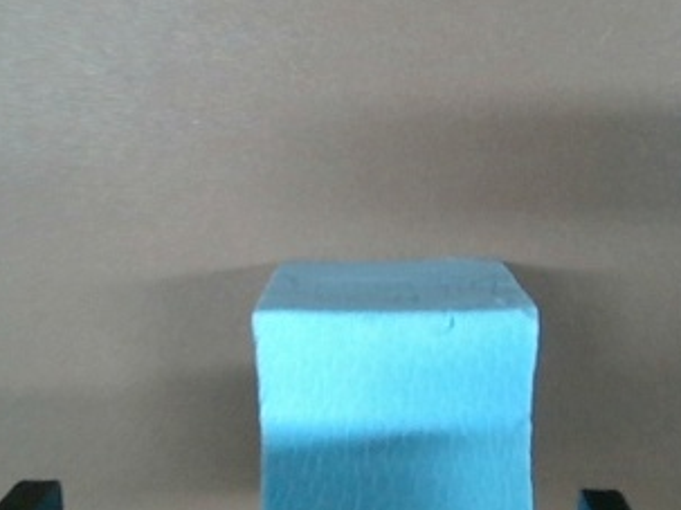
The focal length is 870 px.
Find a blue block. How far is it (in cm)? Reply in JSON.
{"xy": [396, 365], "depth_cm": 16.7}
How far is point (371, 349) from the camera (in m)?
0.166
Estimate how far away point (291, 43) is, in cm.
22.0
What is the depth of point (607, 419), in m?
0.230
